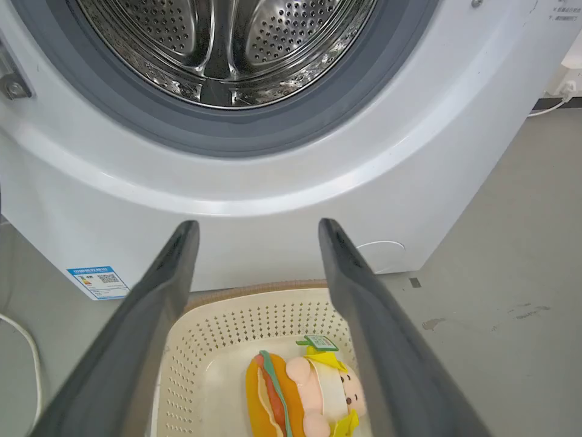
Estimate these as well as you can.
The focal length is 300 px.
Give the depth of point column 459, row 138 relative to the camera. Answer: 335 mm
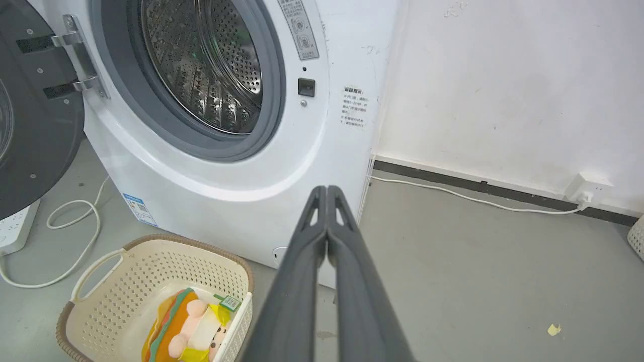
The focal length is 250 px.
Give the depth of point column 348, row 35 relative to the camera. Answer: 253 mm
